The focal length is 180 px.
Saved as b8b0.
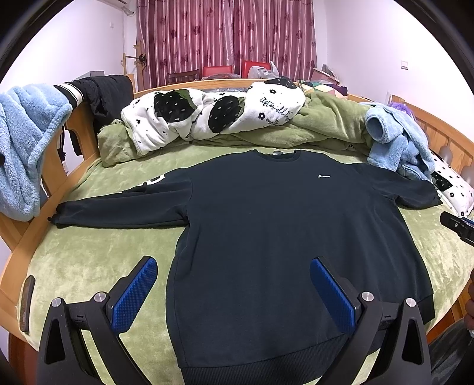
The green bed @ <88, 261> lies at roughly 274 mm from the camera.
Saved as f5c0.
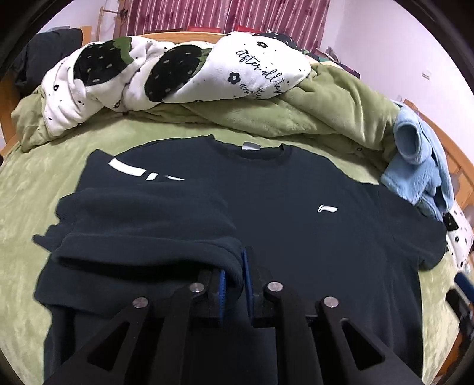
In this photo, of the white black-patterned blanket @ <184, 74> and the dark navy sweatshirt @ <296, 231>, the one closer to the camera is the dark navy sweatshirt.
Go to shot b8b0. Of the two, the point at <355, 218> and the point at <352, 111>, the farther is the point at <352, 111>.
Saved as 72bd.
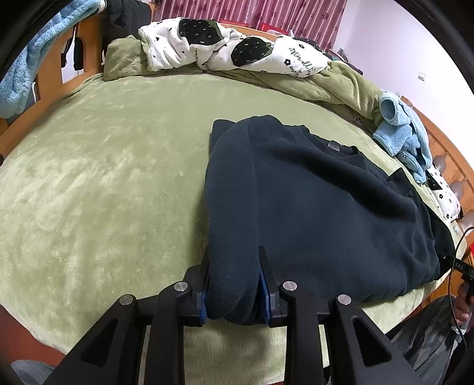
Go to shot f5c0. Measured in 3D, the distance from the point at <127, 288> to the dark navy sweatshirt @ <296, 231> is 205 mm.
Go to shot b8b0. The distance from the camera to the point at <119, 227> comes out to 351 mm.
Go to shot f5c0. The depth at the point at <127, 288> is 115 mm.
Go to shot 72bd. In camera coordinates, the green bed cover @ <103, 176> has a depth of 172 mm.
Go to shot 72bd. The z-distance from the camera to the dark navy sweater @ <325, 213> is 184 mm.
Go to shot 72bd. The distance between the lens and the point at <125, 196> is 163 mm.
